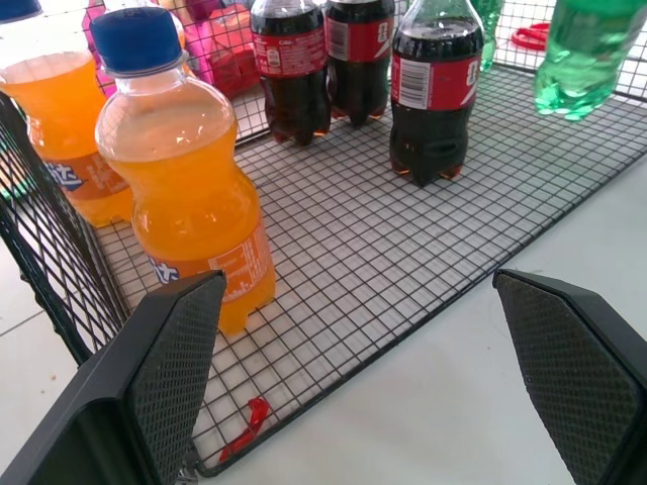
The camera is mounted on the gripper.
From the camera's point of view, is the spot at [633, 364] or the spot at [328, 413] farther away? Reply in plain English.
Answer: The farther one is the spot at [328, 413].
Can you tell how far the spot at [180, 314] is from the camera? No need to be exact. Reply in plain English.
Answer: About 8 cm from the camera.
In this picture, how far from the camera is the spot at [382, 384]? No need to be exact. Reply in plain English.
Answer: Roughly 20 cm from the viewpoint.
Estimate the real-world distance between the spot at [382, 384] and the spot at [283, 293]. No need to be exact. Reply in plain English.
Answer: Around 9 cm.
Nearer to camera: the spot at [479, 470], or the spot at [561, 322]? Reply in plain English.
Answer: The spot at [561, 322] is nearer.
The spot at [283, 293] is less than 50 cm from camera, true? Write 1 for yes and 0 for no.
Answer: 1
